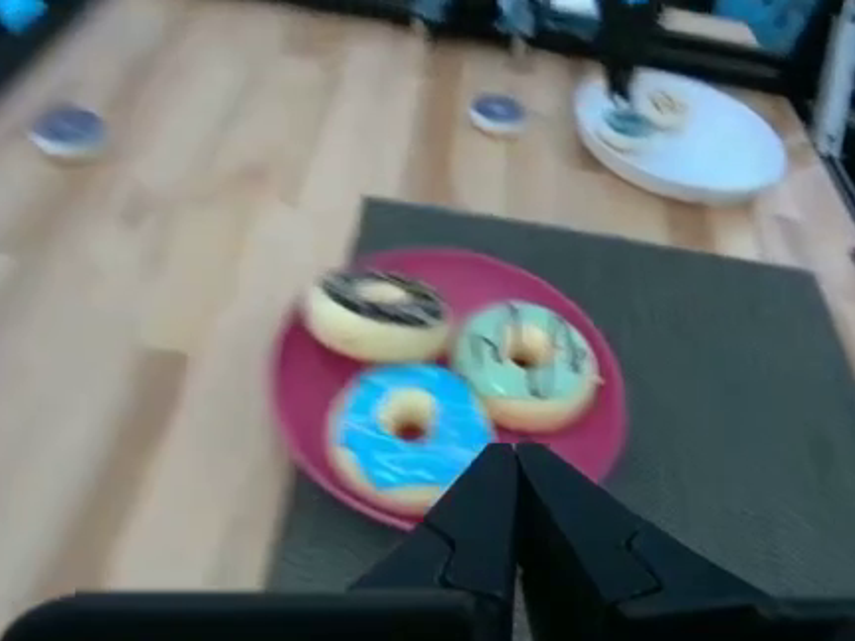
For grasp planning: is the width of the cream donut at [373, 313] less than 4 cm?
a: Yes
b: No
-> b
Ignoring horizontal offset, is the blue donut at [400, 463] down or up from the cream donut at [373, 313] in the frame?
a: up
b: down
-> b
